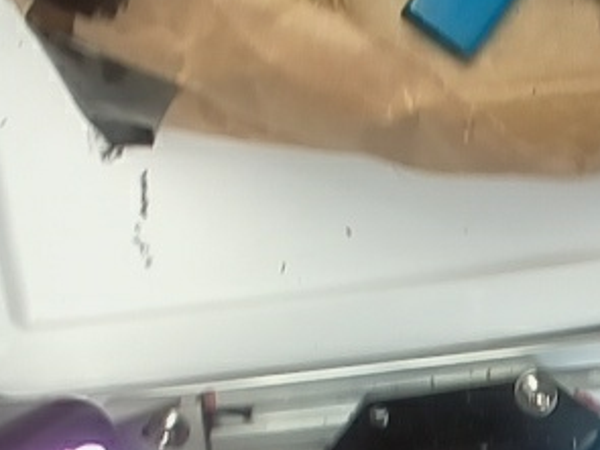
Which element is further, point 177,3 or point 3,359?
point 3,359

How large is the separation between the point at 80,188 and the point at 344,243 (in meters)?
0.114

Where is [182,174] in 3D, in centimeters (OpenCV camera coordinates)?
(-4.9, -2.1, 28.4)

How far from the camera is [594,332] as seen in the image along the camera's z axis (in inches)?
10.53

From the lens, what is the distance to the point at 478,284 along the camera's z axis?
0.272m

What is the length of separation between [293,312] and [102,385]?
89 millimetres

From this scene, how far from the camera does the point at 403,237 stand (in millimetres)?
275

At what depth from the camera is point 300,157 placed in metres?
0.277

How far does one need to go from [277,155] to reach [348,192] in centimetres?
3.3

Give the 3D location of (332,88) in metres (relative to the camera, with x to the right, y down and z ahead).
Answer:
(0.007, -0.028, 0.139)

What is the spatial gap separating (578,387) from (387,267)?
0.094 metres

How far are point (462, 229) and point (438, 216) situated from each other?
11mm

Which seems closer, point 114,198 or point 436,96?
point 436,96

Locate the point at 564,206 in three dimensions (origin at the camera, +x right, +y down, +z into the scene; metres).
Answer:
(0.107, -0.007, 0.266)

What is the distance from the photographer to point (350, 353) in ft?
0.926

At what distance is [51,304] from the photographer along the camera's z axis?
0.969 ft

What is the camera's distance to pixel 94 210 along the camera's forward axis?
290 mm

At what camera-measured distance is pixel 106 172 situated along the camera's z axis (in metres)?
0.288

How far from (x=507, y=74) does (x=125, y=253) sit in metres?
0.174

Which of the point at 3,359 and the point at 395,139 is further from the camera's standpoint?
the point at 3,359

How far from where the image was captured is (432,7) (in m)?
0.250
